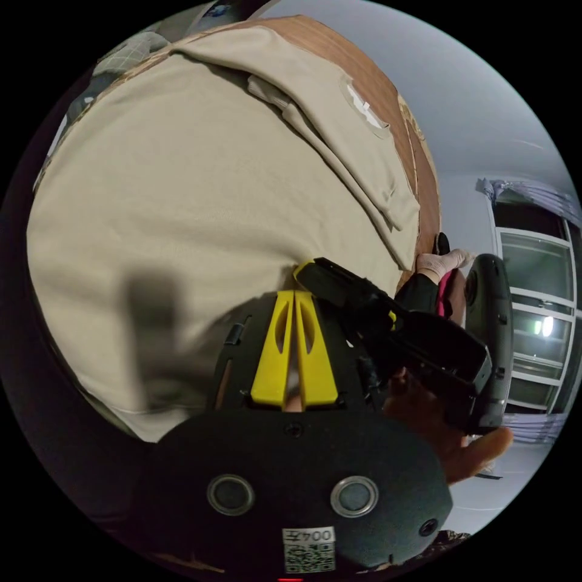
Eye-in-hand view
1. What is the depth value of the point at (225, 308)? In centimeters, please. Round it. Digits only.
15
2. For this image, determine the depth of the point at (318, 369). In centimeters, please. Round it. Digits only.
7
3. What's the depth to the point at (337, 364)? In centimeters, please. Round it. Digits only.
7
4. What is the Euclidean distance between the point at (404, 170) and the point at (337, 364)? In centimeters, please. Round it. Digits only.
62
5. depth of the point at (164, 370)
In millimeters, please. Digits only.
115
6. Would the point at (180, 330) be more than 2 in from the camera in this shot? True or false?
true
